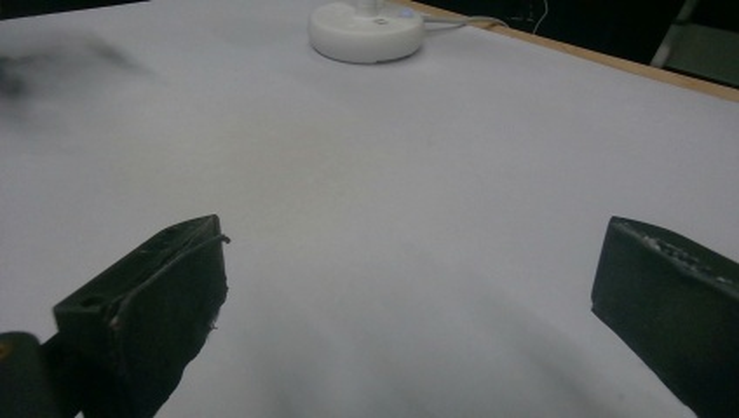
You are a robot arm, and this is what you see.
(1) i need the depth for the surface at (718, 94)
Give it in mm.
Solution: Approximately 356 millimeters.
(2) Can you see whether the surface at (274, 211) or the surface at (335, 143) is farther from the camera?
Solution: The surface at (335, 143).
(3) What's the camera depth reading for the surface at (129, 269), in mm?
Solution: The depth is 68 millimeters.
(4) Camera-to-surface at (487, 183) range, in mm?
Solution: Around 228 millimeters.
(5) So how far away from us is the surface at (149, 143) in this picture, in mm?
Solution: About 251 millimeters from the camera.
